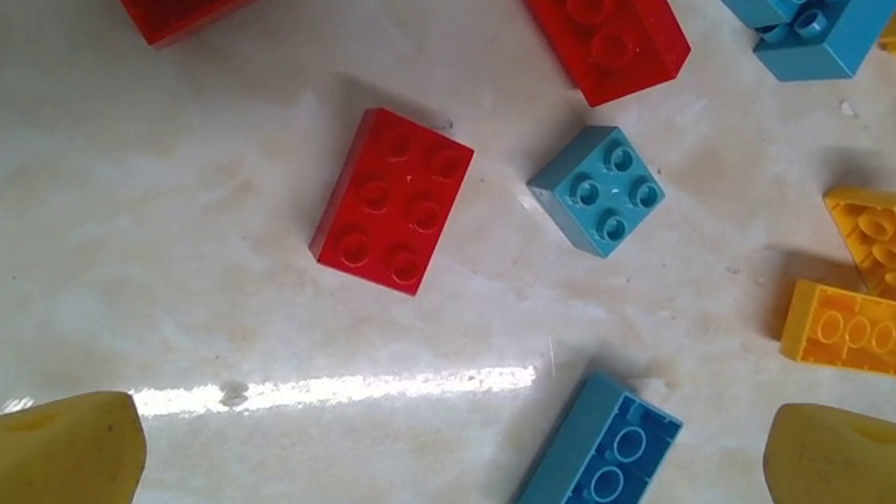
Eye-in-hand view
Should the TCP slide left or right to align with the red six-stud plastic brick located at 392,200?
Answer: Left.
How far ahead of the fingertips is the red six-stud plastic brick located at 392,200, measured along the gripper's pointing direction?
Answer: 93 mm.
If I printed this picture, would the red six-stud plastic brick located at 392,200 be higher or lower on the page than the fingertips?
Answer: Higher.
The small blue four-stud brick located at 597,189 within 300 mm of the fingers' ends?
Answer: Yes.
